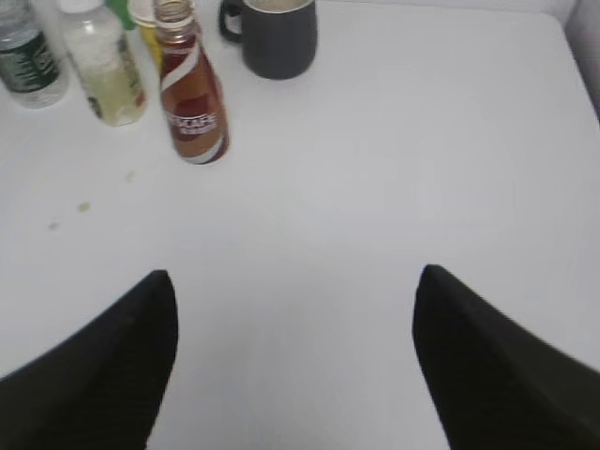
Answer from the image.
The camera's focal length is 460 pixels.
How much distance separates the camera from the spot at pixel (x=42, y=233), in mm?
408 mm
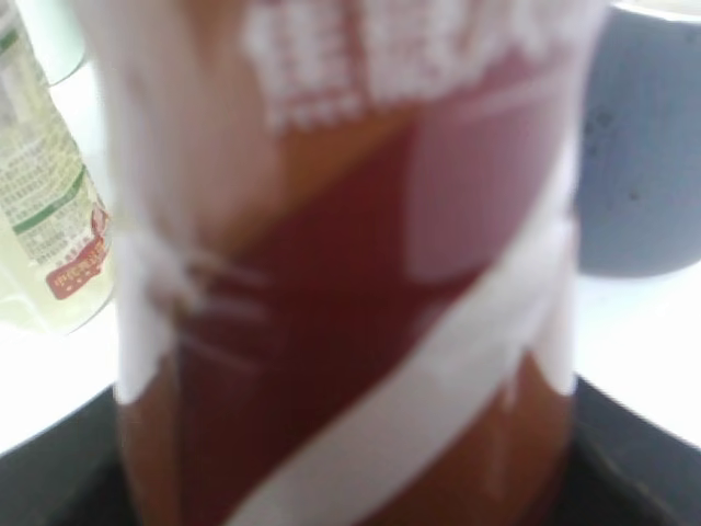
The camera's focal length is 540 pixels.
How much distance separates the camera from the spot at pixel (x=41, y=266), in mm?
139 mm
